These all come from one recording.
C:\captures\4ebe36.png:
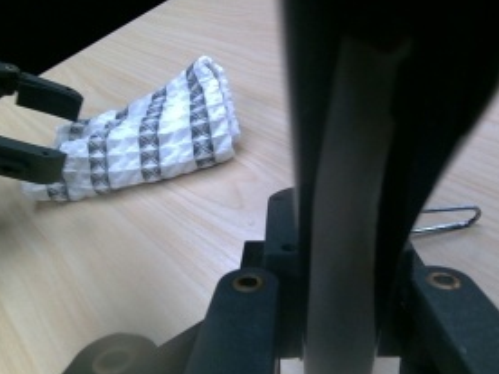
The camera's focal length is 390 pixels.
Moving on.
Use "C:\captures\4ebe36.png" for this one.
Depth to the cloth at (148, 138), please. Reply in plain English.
That's 26.1 cm.

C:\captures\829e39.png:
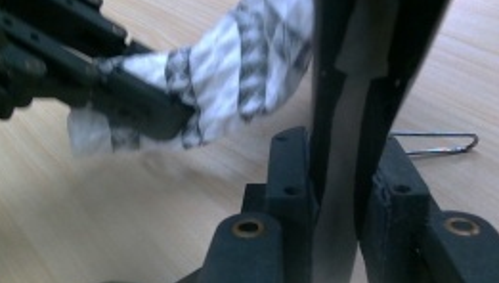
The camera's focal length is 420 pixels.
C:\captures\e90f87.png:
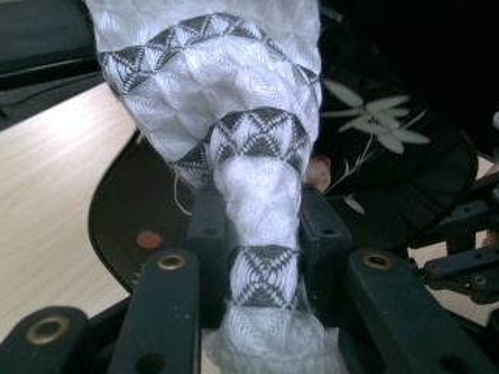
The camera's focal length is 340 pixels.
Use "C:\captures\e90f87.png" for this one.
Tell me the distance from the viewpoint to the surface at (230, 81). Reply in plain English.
Maybe 8.0 cm.

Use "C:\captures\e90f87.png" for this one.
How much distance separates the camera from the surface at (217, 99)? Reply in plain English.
Looks like 8.2 cm.

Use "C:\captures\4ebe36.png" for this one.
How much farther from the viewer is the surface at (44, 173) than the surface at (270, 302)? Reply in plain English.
By about 17.1 cm.

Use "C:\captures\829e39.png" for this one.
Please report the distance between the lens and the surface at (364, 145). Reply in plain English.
Looks like 7.2 cm.

